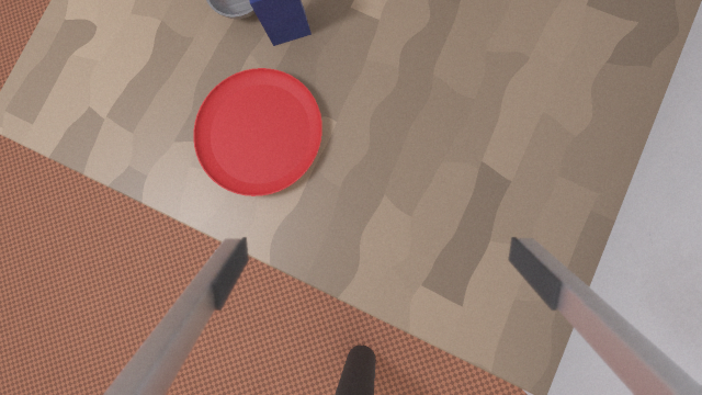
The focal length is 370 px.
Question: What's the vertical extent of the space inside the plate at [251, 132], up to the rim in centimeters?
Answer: ~1.1 cm

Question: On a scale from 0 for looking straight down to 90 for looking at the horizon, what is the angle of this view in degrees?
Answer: ~9°

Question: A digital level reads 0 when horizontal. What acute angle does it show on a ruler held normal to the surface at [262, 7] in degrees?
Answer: ~0°

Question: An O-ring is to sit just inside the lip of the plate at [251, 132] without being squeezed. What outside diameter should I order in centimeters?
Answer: ~16.1 cm

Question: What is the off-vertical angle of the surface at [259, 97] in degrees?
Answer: ~90°

